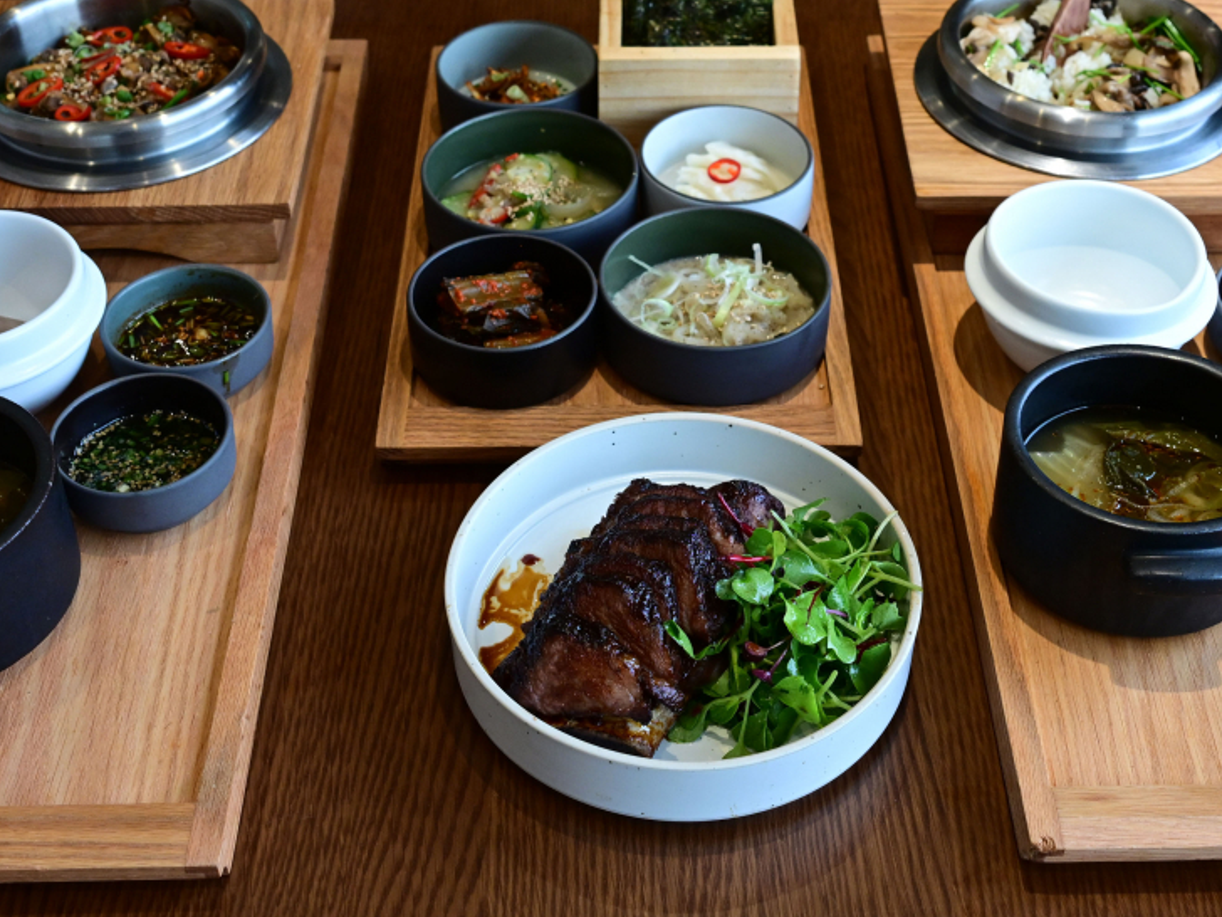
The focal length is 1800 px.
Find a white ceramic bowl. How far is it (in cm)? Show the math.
Pixel: (569, 513)
Endpoints: (561, 440), (771, 805)
Apparent size = √((771 - 561)² + (805 - 440)²) = 421 px
Physical size ≈ 20.5 cm
Distance = focal length × physical size / apparent size = 1800 × 20.5 / 421 = 87.6 cm
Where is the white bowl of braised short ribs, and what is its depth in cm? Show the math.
Pixel: (682, 617)
Endpoints: (445, 608), (917, 620)
Apparent size = √((917 - 445)² + (620 - 608)²) = 472 px
Physical size ≈ 21.3 cm
Distance = focal length × physical size / apparent size = 1800 × 21.3 / 472 = 81.2 cm
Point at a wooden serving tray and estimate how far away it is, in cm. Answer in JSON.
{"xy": [46, 719], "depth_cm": 83.3}
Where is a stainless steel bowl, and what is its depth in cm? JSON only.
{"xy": [96, 14], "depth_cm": 119.2}
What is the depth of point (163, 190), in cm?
106.2
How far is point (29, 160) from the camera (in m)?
1.085
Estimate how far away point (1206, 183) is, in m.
1.041
